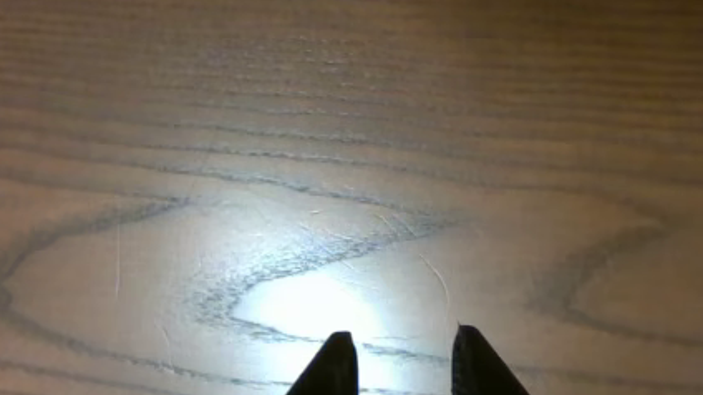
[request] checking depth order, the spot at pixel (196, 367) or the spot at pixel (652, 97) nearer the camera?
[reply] The spot at pixel (652, 97)
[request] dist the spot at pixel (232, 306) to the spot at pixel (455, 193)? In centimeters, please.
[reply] About 10.3 centimetres
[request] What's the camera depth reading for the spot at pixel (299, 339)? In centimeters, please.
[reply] About 23.2 centimetres
